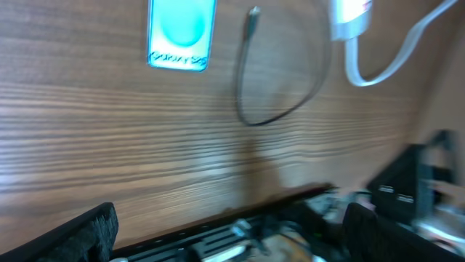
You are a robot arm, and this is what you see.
(1) How far is the phone displaced sideways from the gripper fingers?
[A] 5.5 cm to the left
[B] 5.5 cm to the right
Solution: A
(2) Advance the TCP 14 cm along its approach direction: would it remain short of the phone?
[A] Yes
[B] No
Solution: A
(3) What's the image-vertical offset of the phone from the gripper's line in the wrist camera?
[A] 7.0 cm up
[B] 7.0 cm down
Solution: A
